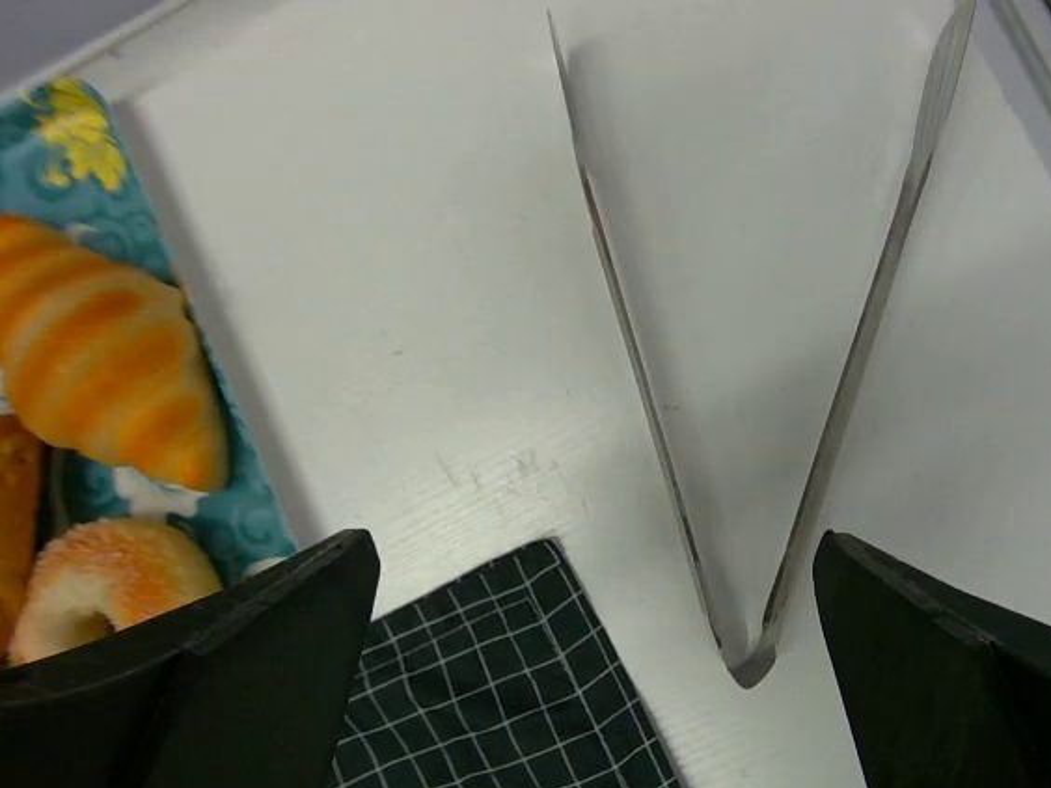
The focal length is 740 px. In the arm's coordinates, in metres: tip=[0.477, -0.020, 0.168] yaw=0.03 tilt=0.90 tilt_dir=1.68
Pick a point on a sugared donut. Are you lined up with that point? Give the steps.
Sugared donut: pixel (114, 572)
Where the gripper would land if lowered straight down: (636, 510)
Offset right in the image ≈ -0.203 m
Offset up in the image ≈ -0.021 m
Image right, in the arm's axes = (cos(yaw), sin(yaw)) = (cos(0.03), sin(0.03)) = (1.000, 0.030)
Image up, in the arm's axes = (-sin(yaw), cos(yaw)) = (-0.030, 1.000)
Move = offset right · image right + offset up · image up = -0.203 · (1.000, 0.030) + (-0.021) · (-0.030, 1.000) = (-0.202, -0.027) m
New position = tip + move = (0.477, -0.020) + (-0.202, -0.027) = (0.275, -0.047) m
Distance to move = √((-0.202)² + (-0.027)²) = 0.204 m
Lined up (within 0.02 m)? 0.204 ≥ 0.02, so no
